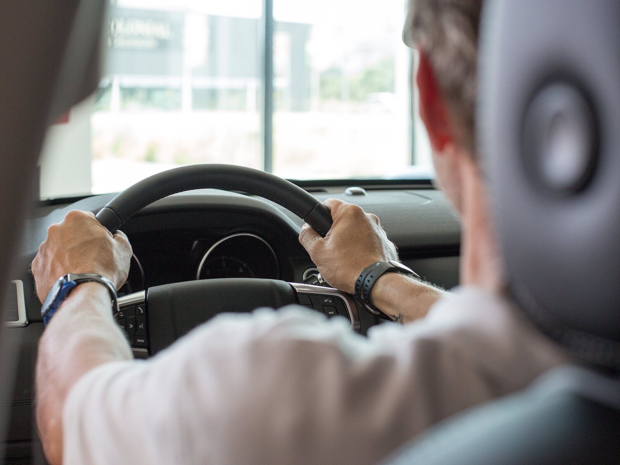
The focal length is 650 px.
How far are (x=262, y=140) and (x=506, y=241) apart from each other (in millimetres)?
5496

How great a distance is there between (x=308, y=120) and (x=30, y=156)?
373 inches

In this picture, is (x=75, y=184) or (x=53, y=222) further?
(x=75, y=184)

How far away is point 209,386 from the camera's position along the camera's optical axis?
477 millimetres

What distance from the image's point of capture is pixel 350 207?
1195 mm

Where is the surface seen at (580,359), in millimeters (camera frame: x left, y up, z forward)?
(-169, -79, 409)

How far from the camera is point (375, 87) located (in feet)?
35.5

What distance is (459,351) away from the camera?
18.7 inches

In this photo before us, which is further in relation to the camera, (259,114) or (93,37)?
(259,114)

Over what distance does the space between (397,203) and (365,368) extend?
168 centimetres

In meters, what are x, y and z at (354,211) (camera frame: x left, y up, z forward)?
(-0.08, 0.04, 1.20)

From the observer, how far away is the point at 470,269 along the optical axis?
0.55m

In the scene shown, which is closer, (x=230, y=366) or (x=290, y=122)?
(x=230, y=366)

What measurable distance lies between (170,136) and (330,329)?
917 cm

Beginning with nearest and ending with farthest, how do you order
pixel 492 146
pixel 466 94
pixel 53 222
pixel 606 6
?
pixel 606 6 < pixel 492 146 < pixel 466 94 < pixel 53 222

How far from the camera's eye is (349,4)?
8.53m

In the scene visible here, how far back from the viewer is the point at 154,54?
8484 millimetres

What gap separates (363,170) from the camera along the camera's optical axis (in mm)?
11539

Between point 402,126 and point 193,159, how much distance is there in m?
3.47

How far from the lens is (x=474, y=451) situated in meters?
0.39

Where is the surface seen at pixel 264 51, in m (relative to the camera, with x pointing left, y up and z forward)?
(0.34, 1.36, 4.90)

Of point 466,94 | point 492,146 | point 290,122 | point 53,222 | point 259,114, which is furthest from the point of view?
point 290,122

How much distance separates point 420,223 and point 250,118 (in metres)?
7.70
